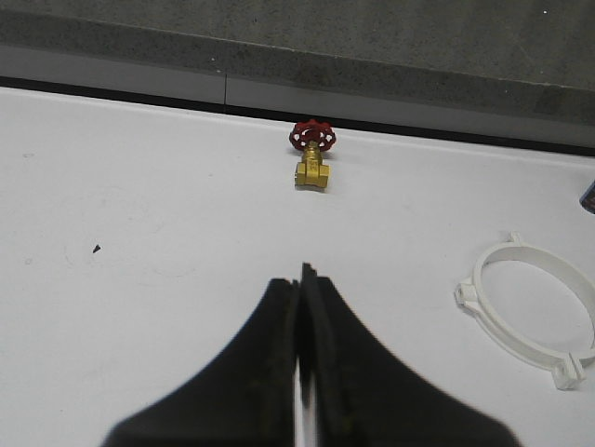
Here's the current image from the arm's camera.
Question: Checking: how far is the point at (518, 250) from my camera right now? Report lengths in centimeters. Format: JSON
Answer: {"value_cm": 44.6}

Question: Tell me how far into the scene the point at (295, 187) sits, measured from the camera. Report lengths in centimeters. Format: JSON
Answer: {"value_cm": 48.9}

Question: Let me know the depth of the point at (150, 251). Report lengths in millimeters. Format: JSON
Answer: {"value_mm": 401}

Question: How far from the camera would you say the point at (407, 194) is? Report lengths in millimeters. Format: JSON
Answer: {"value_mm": 507}

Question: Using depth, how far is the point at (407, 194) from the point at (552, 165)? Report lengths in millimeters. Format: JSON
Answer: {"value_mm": 221}

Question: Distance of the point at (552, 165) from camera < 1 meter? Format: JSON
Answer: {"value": true}

